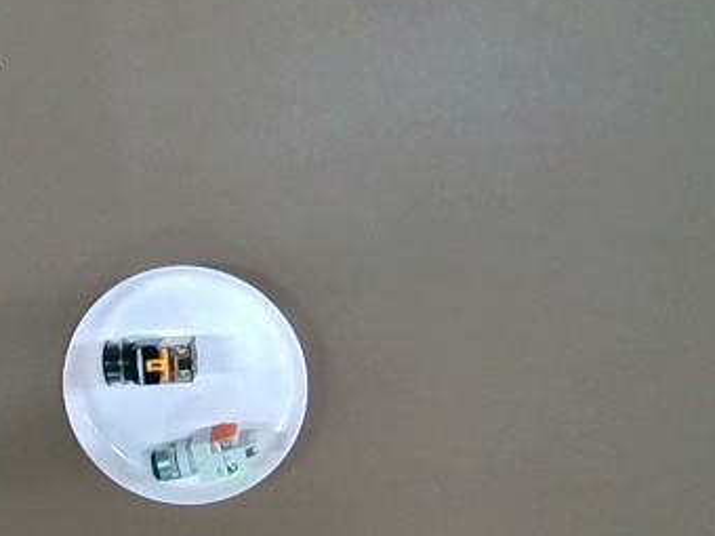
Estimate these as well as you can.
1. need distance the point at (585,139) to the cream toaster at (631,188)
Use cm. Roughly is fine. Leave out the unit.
Cream toaster not found.
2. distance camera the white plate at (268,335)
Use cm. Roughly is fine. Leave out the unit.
61
